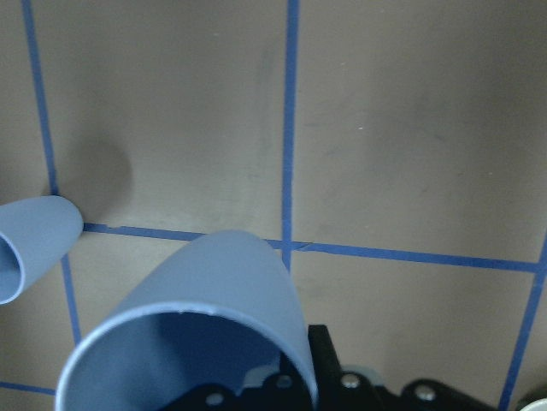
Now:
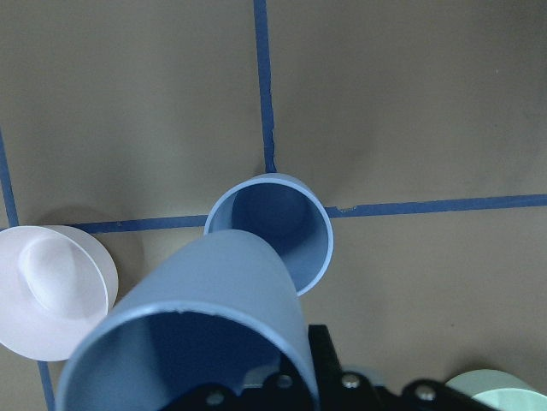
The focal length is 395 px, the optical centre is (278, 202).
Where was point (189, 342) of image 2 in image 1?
moved
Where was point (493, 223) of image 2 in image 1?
hidden
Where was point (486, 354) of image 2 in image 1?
hidden
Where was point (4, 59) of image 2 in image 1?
out of view
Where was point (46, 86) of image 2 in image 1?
out of view
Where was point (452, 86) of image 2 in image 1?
[201, 145]
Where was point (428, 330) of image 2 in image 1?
hidden
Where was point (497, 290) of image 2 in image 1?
hidden
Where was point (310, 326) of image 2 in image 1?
on the gripper
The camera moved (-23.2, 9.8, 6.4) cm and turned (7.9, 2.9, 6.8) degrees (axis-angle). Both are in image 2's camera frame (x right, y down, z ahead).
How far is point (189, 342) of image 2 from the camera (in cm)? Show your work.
Same point in image 1: it moved, so can't triangulate
Estimated depth ~ 18.4 cm
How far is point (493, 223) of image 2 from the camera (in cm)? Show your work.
Same point in image 1: hidden, so can't triangulate
Estimated depth ~ 32.8 cm
